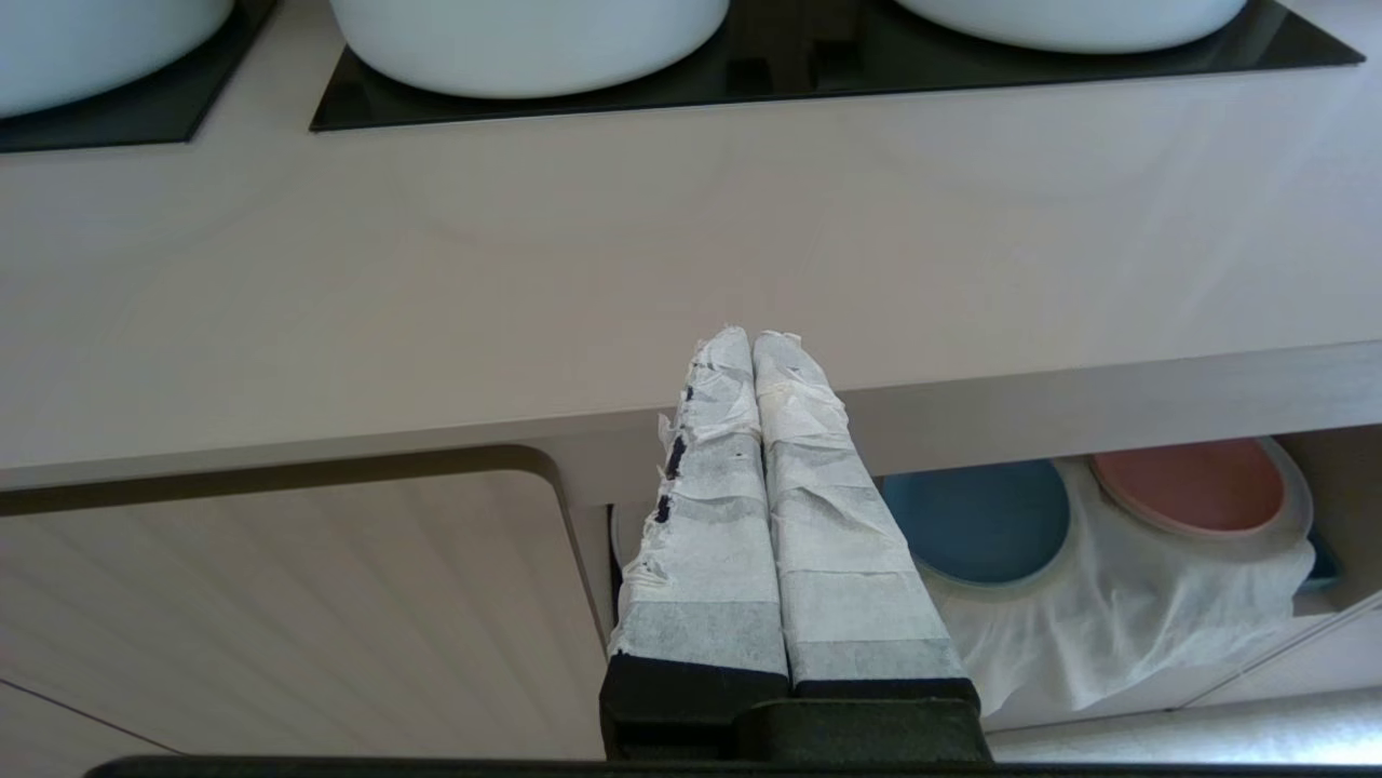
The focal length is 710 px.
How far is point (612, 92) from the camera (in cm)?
53.4
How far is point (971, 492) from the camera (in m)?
0.81
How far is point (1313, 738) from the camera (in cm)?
107.4
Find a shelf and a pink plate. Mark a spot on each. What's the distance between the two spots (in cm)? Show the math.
Shelf: pixel (1333, 487), depth: about 78.6 cm
Pink plate: pixel (1188, 487), depth: about 79.2 cm
Offset in the image plane: about 15.9 cm
Depth offset = 79.2 - 78.6 = 0.6 cm
Straight-line distance = sqrt(offset in the image plane^2 + depth offset^2) = sqrt(15.9^2 + 0.6^2) = 15.9 cm
